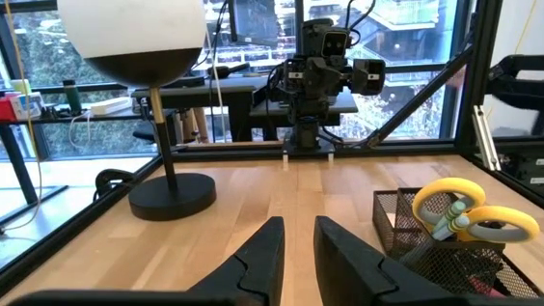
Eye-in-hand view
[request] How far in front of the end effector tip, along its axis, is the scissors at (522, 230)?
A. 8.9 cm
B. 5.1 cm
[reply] A
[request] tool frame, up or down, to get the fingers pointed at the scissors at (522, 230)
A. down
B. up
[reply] A
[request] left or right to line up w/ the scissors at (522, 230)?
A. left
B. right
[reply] B
